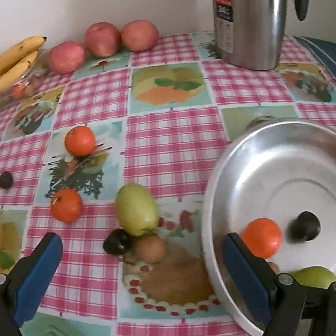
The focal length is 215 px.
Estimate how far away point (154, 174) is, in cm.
23.7
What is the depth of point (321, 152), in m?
0.188
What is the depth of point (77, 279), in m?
0.196
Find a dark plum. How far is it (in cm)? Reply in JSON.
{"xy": [116, 242], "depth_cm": 18.8}
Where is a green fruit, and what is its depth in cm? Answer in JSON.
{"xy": [136, 214], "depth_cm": 18.3}
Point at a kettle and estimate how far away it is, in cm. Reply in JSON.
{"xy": [246, 6], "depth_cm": 20.6}
